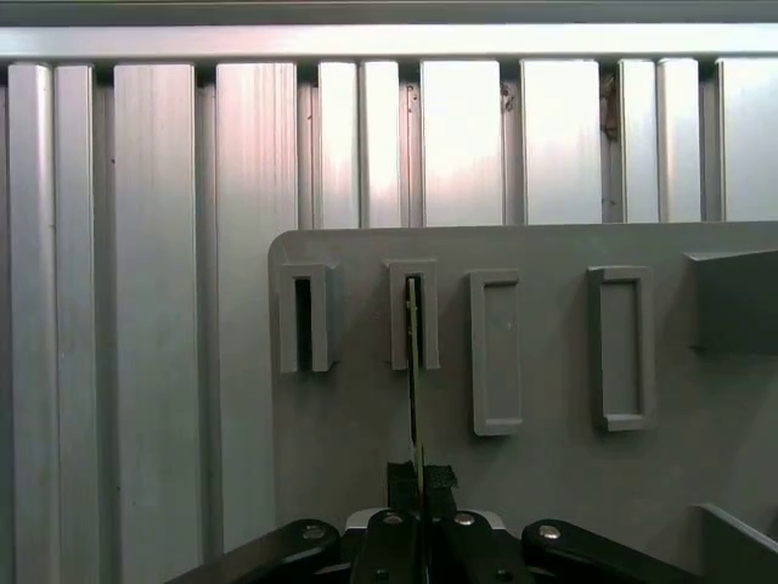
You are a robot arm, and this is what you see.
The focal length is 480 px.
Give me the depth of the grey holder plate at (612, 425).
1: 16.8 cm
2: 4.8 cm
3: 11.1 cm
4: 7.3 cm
1: 16.8 cm
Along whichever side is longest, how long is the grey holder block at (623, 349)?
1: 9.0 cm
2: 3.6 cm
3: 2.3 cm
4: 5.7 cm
4: 5.7 cm
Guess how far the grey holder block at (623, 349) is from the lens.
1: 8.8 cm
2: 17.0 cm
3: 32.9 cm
2: 17.0 cm
